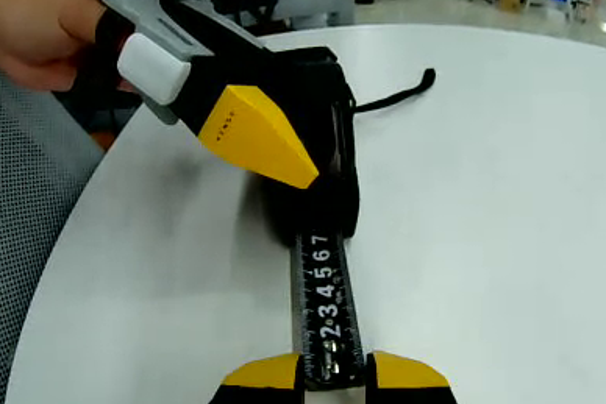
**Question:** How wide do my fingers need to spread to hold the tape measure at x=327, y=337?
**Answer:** 0.023 metres

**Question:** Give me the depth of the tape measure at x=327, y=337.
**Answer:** 0.115 metres

